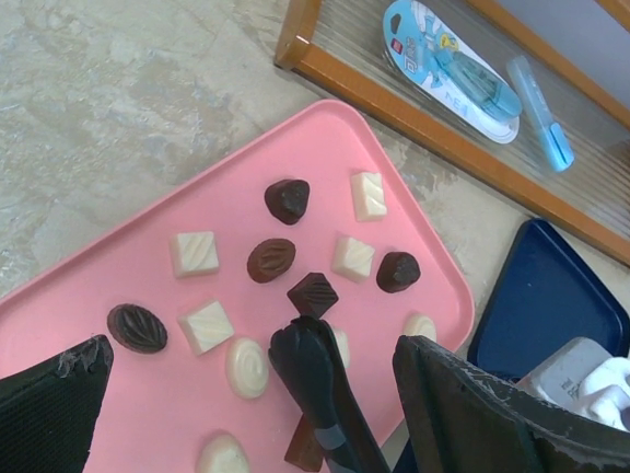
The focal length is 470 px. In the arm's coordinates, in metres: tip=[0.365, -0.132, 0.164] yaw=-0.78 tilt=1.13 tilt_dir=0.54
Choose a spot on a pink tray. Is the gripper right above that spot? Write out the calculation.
Pink tray: at (172, 404)
Where the gripper would land: (154, 362)
Error right in the picture ~ 0.013 m
Error up in the picture ~ -0.024 m
Picture right, in the arm's axes = (cos(yaw), sin(yaw)) = (cos(-0.78), sin(-0.78)) = (0.711, -0.703)
Picture up, in the arm's axes = (-sin(yaw), cos(yaw)) = (0.703, 0.711)
Move = error right * picture right + error up * picture up = 0.013 * (0.711, -0.703) + (-0.024) * (0.703, 0.711) = (-0.008, -0.026) m
New position = tip + move = (0.365, -0.132) + (-0.008, -0.026) = (0.357, -0.158) m
Distance to move = sqrt((-0.008)**2 + (-0.026)**2) = 0.027 m
Lined up (within 0.02 m)? 0.027 >= 0.02, so no
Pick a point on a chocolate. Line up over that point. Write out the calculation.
Chocolate: at (288, 192)
Where the gripper would land: (154, 362)
Error right in the picture ~ 0.076 m
Error up in the picture ~ 0.113 m
Picture right, in the arm's axes = (cos(yaw), sin(yaw)) = (cos(-0.78), sin(-0.78)) = (0.711, -0.703)
Picture up, in the arm's axes = (-sin(yaw), cos(yaw)) = (0.703, 0.711)
Move = error right * picture right + error up * picture up = 0.076 * (0.711, -0.703) + 0.113 * (0.703, 0.711) = (0.133, 0.027) m
New position = tip + move = (0.365, -0.132) + (0.133, 0.027) = (0.498, -0.105) m
Distance to move = sqrt(0.133**2 + 0.027**2) = 0.136 m
Lined up before the move (within 0.02 m)? 0.136 >= 0.02, so no
